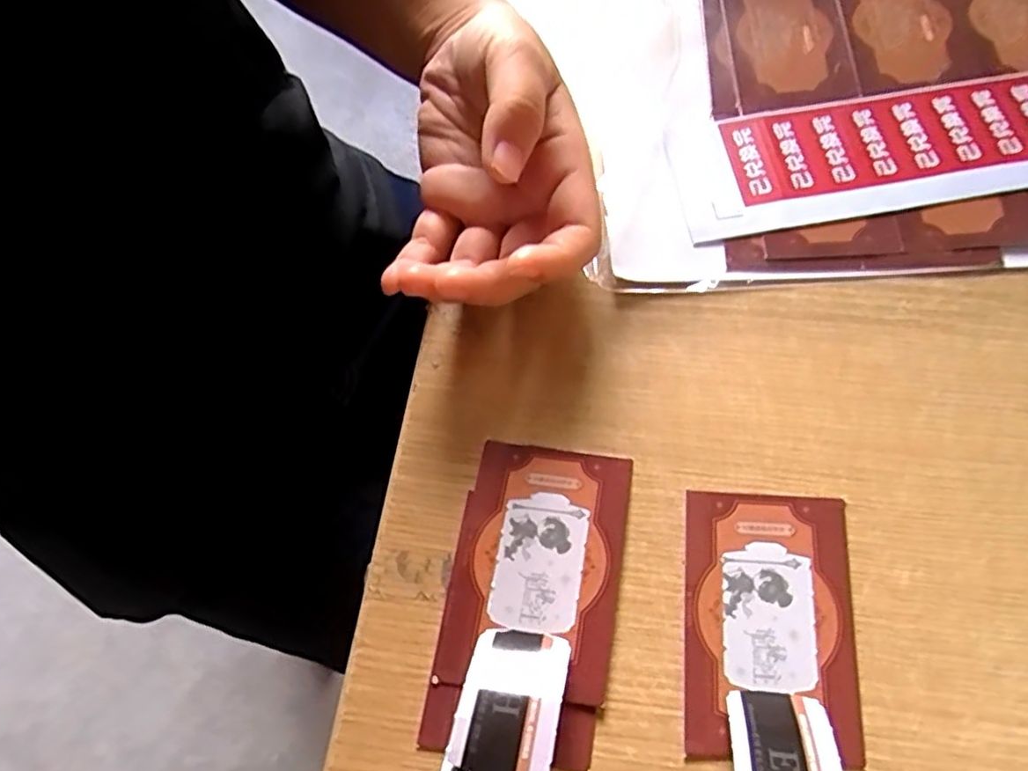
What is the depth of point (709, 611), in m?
0.199
